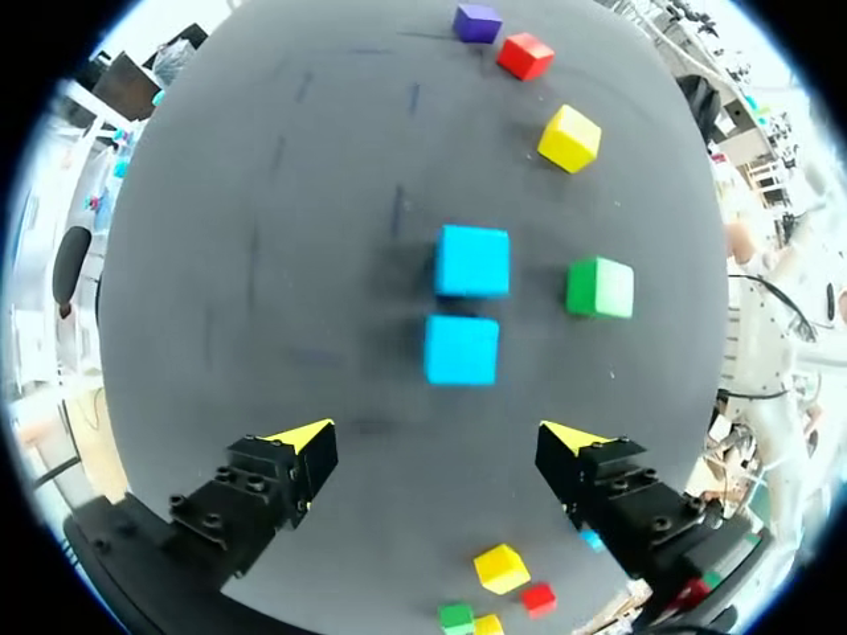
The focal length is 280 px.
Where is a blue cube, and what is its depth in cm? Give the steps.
Location: (459, 351)
Edges: (425, 349), (496, 352)
Span in the image = sqrt((496 - 425)**2 + (352 - 349)**2) = 71 px
Actual span ~ 3.3 cm
Depth = focal length * actual span / span in the image = 280 * 3.3 / 71 = 13.0 cm
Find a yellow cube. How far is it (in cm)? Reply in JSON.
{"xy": [569, 144], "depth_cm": 13.1}
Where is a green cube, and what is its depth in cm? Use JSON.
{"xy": [601, 285], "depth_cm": 13.0}
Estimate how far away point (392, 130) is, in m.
0.14
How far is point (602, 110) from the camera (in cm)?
16.0
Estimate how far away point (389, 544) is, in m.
0.15
